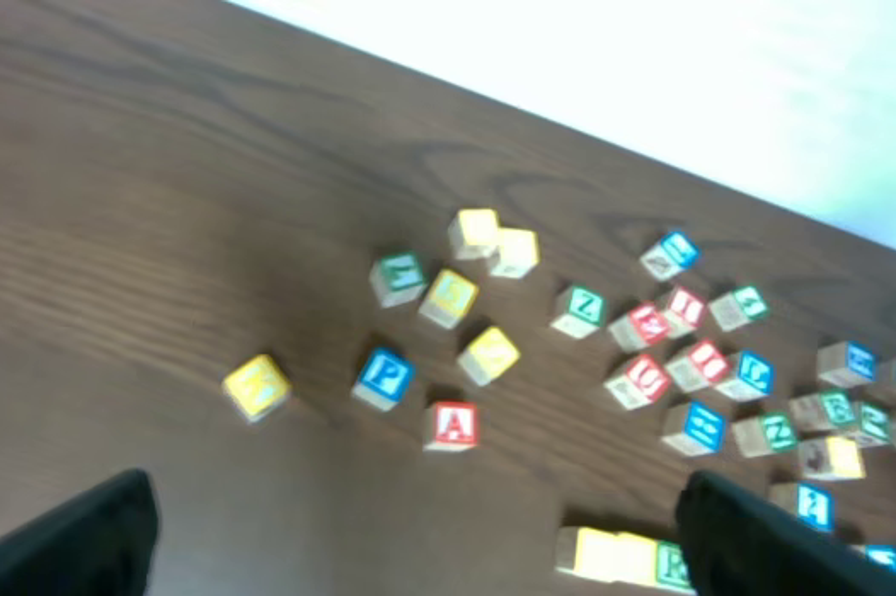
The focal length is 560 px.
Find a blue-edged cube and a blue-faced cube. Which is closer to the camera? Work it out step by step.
Blue-edged cube: pixel (694, 428), depth ≈ 43.2 cm
Blue-faced cube: pixel (387, 373), depth ≈ 38.6 cm
Depths: 38.6 < 43.2
Closer: blue-faced cube
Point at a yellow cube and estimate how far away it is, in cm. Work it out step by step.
Pixel: (256, 385)
Edge pixels: (235, 403), (281, 370)
Size in the image = √((281 − 235)² + (403 − 370)²) = 57 px
Real size ≈ 3.5 cm
Depth = focal length × real size ÷ size in the image = 560 × 3.5 ÷ 57 = 34.4 cm
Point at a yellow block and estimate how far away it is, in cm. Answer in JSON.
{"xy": [494, 351], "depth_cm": 41.3}
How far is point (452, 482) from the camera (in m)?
0.400
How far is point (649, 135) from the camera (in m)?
0.553
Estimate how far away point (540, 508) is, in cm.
40.9
